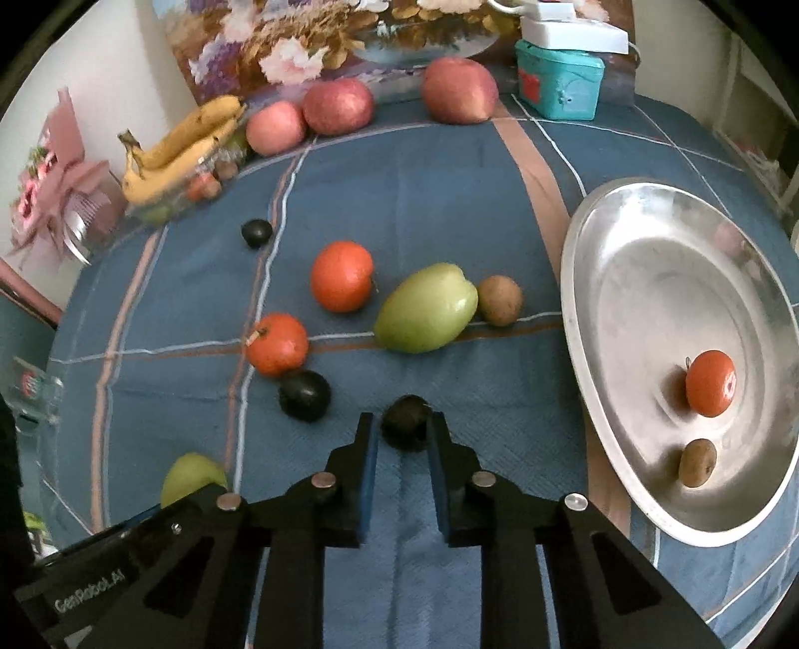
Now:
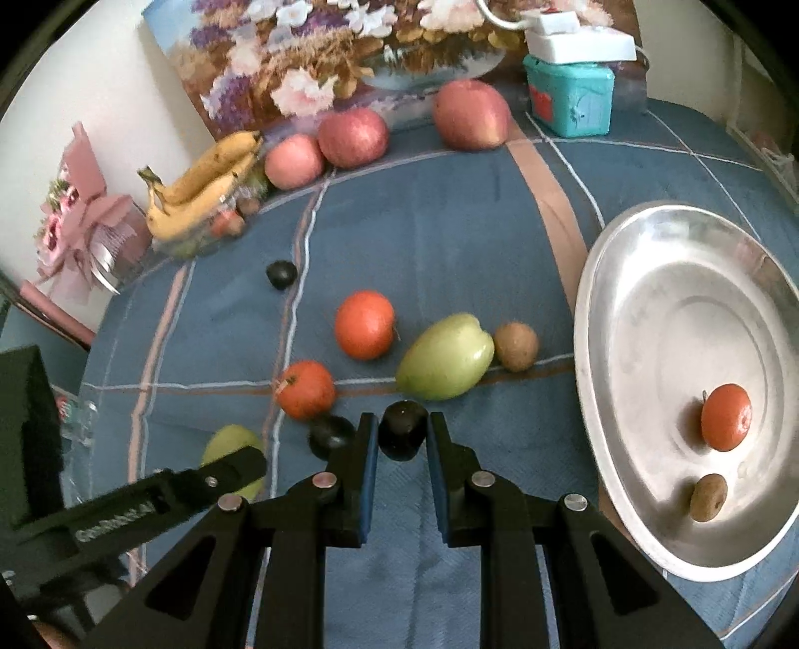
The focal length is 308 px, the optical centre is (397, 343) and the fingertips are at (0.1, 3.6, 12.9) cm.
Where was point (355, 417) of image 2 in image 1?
[330, 375]
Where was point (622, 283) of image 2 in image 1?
[606, 249]
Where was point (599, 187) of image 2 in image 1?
[582, 163]
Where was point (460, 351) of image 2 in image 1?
[443, 298]
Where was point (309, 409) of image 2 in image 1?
[280, 364]
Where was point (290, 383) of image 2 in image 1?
[260, 335]
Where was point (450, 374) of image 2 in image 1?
[432, 321]
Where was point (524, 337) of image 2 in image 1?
[508, 289]
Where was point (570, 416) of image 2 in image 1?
[555, 376]
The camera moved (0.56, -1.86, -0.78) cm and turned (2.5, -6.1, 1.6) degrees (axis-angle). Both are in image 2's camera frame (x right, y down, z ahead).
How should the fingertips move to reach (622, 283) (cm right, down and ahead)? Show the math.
Same point in image 1: (606, 249)
Lens distortion: too large to triangulate
Estimated depth: about 14.7 cm
Right of the camera: about 13.6 cm
Down from the camera: about -3.6 cm
From the fingertips = (right, down, depth) - fingertips = (13.6, -3.6, 14.7) - (0.1, 3.6, 12.9) = (13.5, -7.2, 1.8) cm
Between the fingers? no
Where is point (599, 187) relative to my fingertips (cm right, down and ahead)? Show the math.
Same point in image 1: (582, 163)
Lens distortion: too large to triangulate
Estimated depth: about 18.2 cm
Right of the camera: about 16.0 cm
Down from the camera: about -12.4 cm
From the fingertips = (right, down, depth) - fingertips = (16.0, -12.4, 18.2) - (0.1, 3.6, 12.9) = (15.9, -16.0, 5.3) cm
Between the fingers? no
